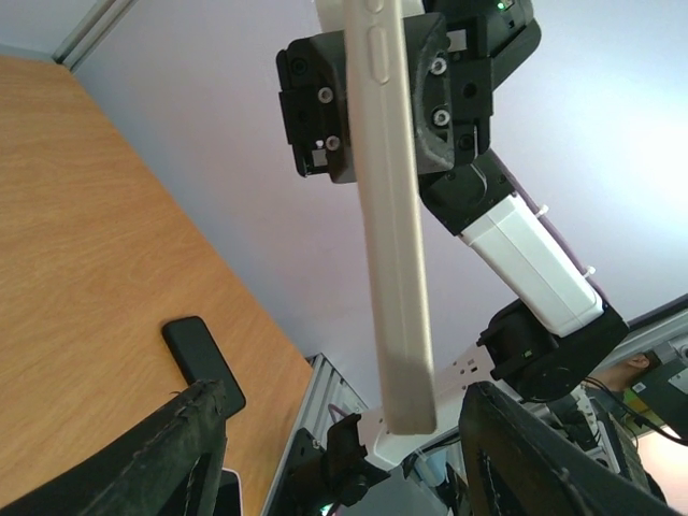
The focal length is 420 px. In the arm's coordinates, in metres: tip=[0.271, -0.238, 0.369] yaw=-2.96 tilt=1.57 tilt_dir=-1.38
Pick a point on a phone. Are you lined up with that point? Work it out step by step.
Phone: at (392, 215)
Spot straight below the gripper: (343, 403)
Offset right in the picture ≈ -0.024 m, after correcting for the viewing angle (in raw pixels, the point is right of the landing spot)
Offset up in the picture ≈ 0.014 m
Picture right, in the arm's axes = (cos(yaw), sin(yaw)) = (cos(-2.96), sin(-2.96)) = (-0.984, -0.181)
Picture up, in the arm's axes = (-sin(yaw), cos(yaw)) = (0.181, -0.984)
Move = offset right × picture right + offset up × picture up = -0.024 × (-0.984, -0.181) + 0.014 × (0.181, -0.984) = (0.026, -0.009) m
New position = tip + move = (0.271, -0.238) + (0.026, -0.009) = (0.297, -0.247) m
Length of the move = √(0.026² + (-0.009)²) = 0.028 m
Lined up (within 0.02 m)? 0.028 ≥ 0.02, so no
